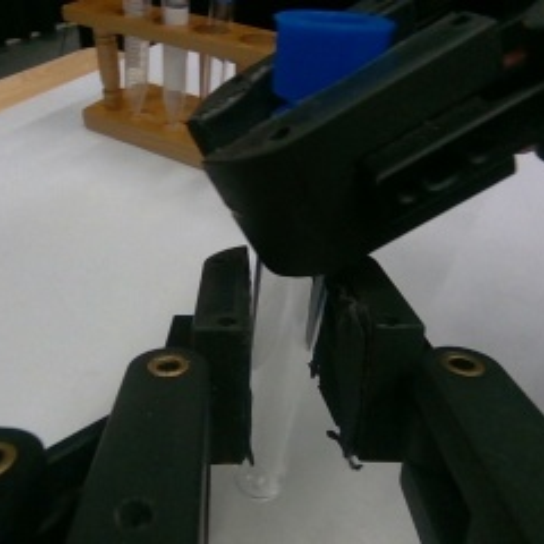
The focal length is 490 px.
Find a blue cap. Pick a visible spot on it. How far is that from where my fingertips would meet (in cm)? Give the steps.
Where the fingertips would meet: pixel (282, 305), depth ~ 11.4 cm
Blue cap: pixel (329, 39), depth ~ 7.0 cm
Ahead = object depth - fingertip depth = 7.0 - 11.4 = -4.4 cm
Right of the fingertips ~ 0.3 cm
Down from the fingertips ~ -4.1 cm
Straight-line distance = sqrt(ahead**2 + right**2 + down**2) = sqrt((-4.4)**2 + 0.3**2 + (-4.1)**2) = 6.0 cm
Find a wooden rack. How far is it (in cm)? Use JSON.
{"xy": [239, 44], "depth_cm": 27.4}
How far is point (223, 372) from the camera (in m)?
0.08
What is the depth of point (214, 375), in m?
0.08
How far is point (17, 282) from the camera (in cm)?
25.1
